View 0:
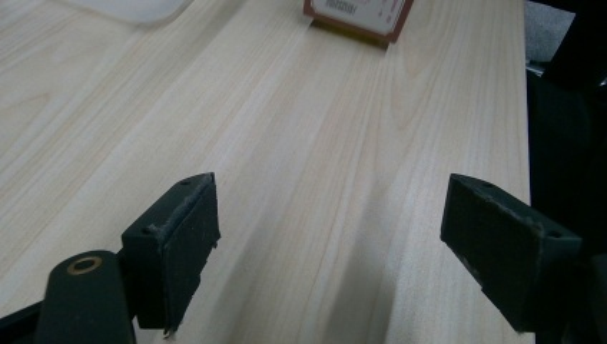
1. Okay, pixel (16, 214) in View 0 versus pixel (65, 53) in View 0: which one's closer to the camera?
Pixel (16, 214) in View 0 is nearer.
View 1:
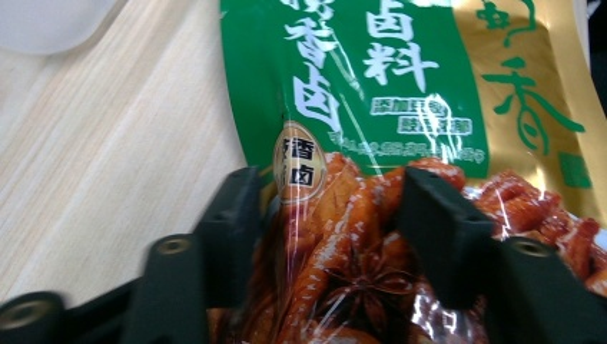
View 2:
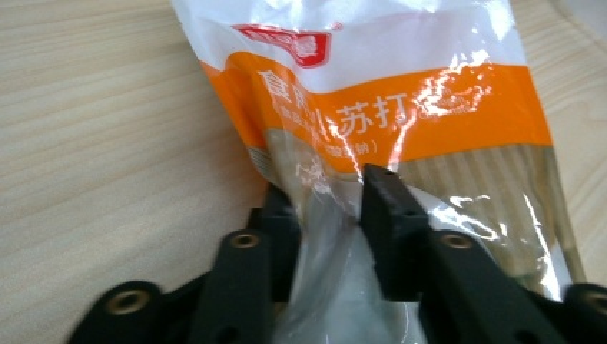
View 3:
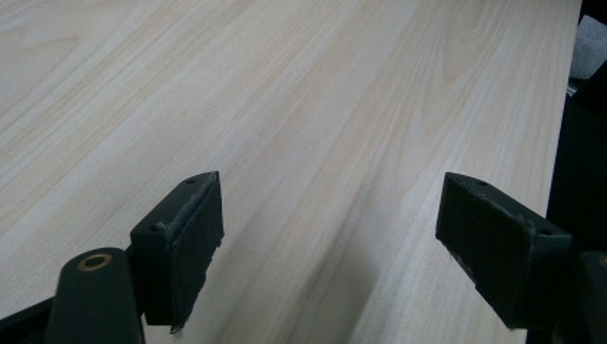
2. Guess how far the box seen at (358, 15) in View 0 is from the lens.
It's roughly 18.0 centimeters from the lens.
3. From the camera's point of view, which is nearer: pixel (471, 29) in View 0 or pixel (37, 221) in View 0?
Pretty sure it's pixel (37, 221) in View 0.
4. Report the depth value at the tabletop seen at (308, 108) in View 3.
Maybe 15.1 centimeters.
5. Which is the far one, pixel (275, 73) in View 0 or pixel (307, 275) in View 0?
Pixel (275, 73) in View 0, it's more distant.
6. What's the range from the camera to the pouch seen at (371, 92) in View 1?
Maybe 12.0 centimeters.
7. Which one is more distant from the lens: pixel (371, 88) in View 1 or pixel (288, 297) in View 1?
The farther one is pixel (371, 88) in View 1.
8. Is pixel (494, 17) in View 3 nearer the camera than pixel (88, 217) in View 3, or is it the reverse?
That's pixel (88, 217) in View 3.
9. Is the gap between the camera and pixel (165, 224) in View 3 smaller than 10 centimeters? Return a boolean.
True
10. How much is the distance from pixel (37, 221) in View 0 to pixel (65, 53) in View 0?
~9.6 centimeters
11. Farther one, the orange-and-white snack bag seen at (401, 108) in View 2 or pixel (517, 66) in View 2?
Pixel (517, 66) in View 2 lies farther out.
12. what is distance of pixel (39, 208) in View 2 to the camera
Roughly 10.3 centimeters from the viewpoint.
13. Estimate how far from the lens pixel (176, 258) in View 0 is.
Approximately 6.8 centimeters.
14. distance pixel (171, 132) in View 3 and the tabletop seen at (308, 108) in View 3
Close to 6.4 centimeters.
